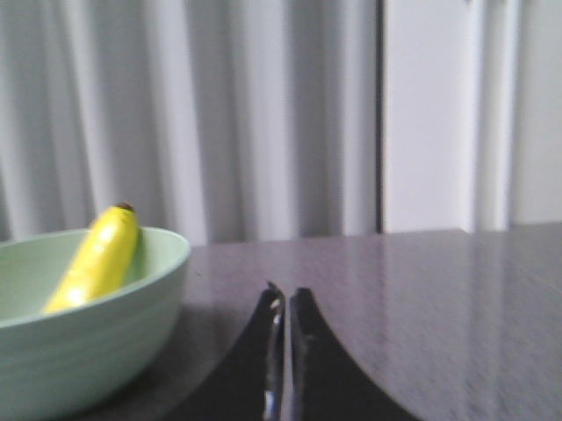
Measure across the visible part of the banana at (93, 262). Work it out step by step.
Real size ≈ 4.2 cm
Edges: (77, 253), (122, 280)
Apparent size = √((122 - 77)² + (280 - 253)²) = 52 px
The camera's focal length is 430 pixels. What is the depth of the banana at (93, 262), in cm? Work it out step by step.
Depth = focal length × real size / apparent size = 430 × 4.2 / 52 = 34.7 cm
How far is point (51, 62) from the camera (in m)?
0.631
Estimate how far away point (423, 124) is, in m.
0.618
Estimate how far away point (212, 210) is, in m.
0.662
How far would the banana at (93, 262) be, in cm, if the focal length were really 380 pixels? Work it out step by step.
Depth = focal length × real size / apparent size = 380 × 4.2 / 52 = 30.7 cm
